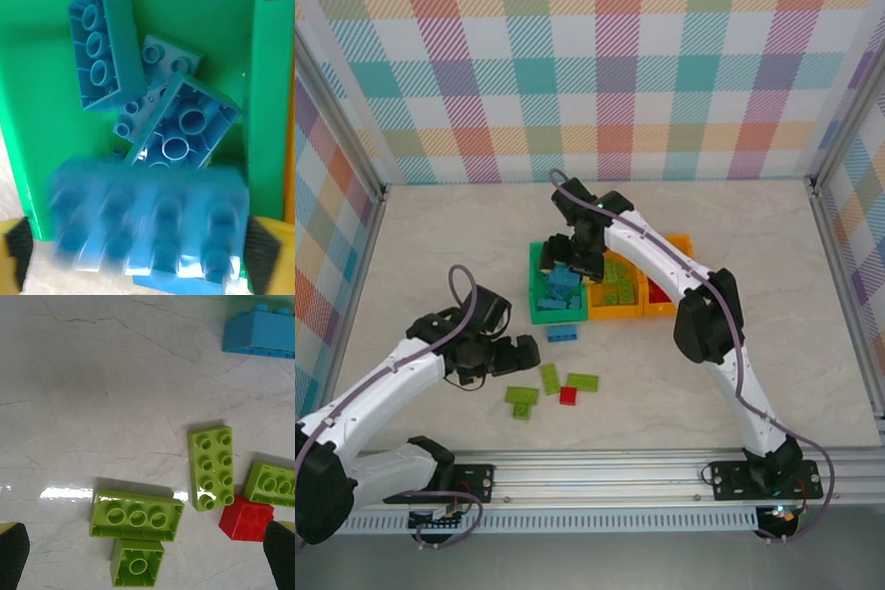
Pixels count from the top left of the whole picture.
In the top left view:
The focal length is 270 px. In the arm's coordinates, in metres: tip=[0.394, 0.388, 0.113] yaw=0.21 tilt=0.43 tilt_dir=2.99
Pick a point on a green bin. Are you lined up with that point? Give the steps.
Green bin: at (204, 2)
Where the gripper would land: (135, 231)
Error right in the picture ≈ 0.004 m
Error up in the picture ≈ 0.081 m
Picture right, in the arm's axes = (cos(yaw), sin(yaw)) = (cos(0.21), sin(0.21)) = (0.978, 0.208)
Picture up, in the arm's axes = (-sin(yaw), cos(yaw)) = (-0.208, 0.978)
Move = error right * picture right + error up * picture up = 0.004 * (0.978, 0.208) + 0.081 * (-0.208, 0.978) = (-0.013, 0.080) m
New position = tip + move = (0.394, 0.388) + (-0.013, 0.080) = (0.381, 0.468) m
Distance to move = sqrt((-0.013)^2 + 0.080^2) = 0.081 m
Lined up (within 0.02 m)? 0.081 >= 0.02, so no
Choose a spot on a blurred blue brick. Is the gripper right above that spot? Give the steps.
Blurred blue brick: at (149, 225)
Where the gripper would land: (135, 231)
Error right in the picture ≈ 0.006 m
Error up in the picture ≈ 0.006 m
Picture right, in the arm's axes = (cos(yaw), sin(yaw)) = (cos(0.21), sin(0.21)) = (0.978, 0.208)
Picture up, in the arm's axes = (-sin(yaw), cos(yaw)) = (-0.208, 0.978)
Move = error right * picture right + error up * picture up = 0.006 * (0.978, 0.208) + 0.006 * (-0.208, 0.978) = (0.005, 0.007) m
New position = tip + move = (0.394, 0.388) + (0.005, 0.007) = (0.399, 0.395) m
Distance to move = sqrt(0.005^2 + 0.007^2) = 0.009 m
Lined up (within 0.02 m)? 0.009 < 0.02, so yes
